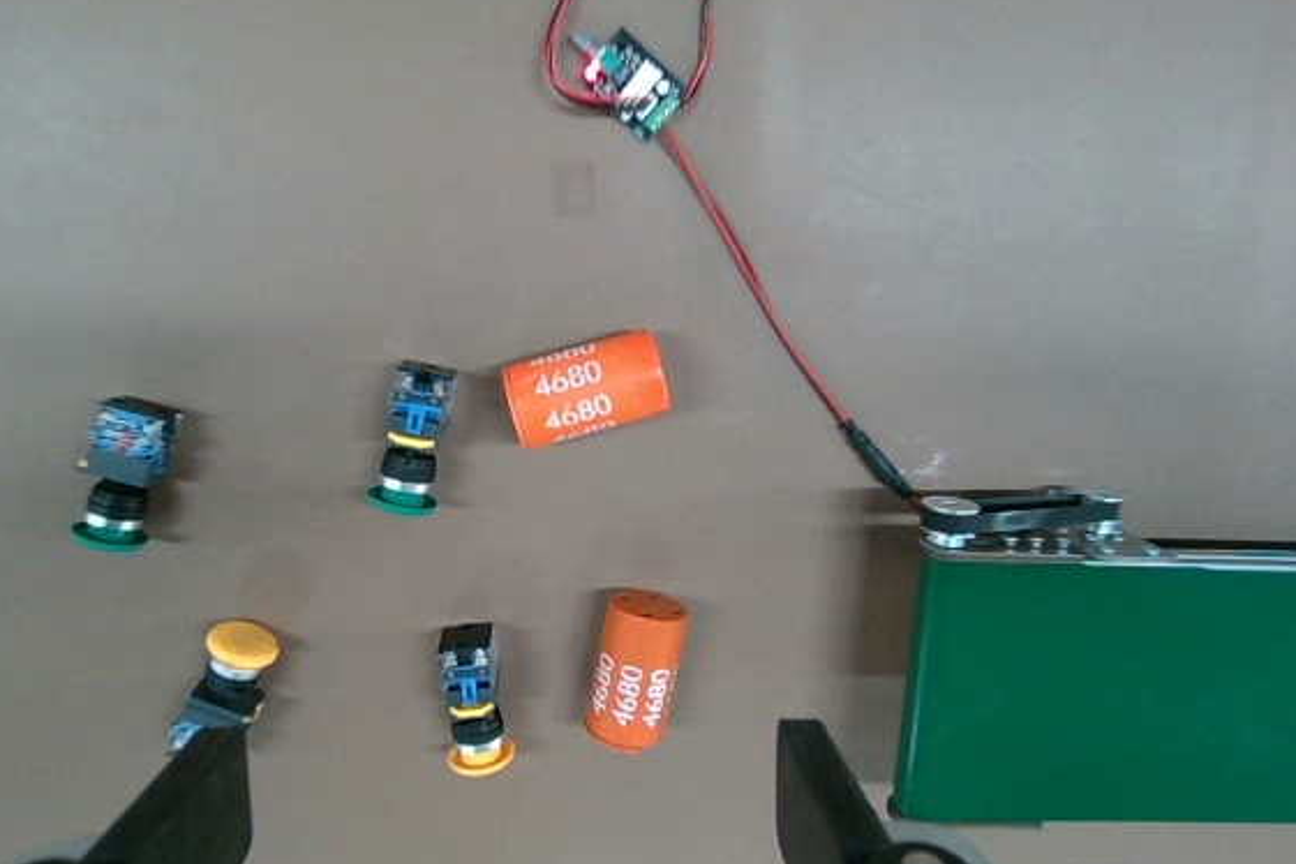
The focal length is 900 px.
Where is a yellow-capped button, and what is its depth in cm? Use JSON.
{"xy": [241, 645], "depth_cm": 49.3}
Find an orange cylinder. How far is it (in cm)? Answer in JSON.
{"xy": [643, 641], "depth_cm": 48.5}
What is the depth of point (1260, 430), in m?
0.524
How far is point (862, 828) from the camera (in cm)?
11.5
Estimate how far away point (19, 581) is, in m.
0.501
